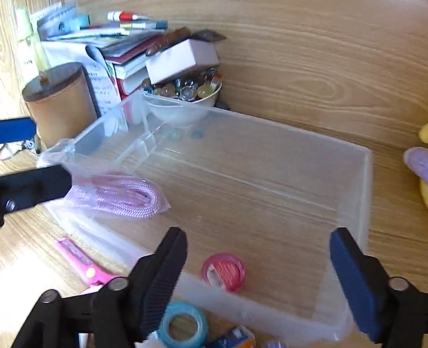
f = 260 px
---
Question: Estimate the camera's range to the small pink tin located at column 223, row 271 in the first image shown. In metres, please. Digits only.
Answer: 0.191

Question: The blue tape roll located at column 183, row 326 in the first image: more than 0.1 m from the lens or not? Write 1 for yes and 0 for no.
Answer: 1

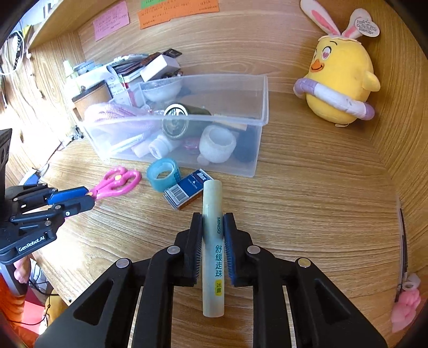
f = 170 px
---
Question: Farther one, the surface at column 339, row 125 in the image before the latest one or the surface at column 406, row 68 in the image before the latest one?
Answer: surface at column 339, row 125 in the image before the latest one

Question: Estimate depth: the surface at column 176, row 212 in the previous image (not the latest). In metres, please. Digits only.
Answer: 0.256

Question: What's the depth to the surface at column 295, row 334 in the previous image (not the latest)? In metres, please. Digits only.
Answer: 0.134

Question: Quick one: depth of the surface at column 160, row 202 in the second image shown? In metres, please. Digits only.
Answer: 0.173

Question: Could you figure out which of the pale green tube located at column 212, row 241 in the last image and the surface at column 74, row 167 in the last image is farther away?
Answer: surface at column 74, row 167 in the last image

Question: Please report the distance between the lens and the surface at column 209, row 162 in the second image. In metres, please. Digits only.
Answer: 0.180

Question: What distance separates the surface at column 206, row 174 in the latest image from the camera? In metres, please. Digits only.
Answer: 0.183

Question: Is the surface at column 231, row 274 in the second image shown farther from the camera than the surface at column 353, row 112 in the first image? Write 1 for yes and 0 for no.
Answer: 0

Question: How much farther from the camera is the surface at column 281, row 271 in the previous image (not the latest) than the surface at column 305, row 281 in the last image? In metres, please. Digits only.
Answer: 0.150

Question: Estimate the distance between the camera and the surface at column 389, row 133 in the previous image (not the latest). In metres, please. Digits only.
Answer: 0.294

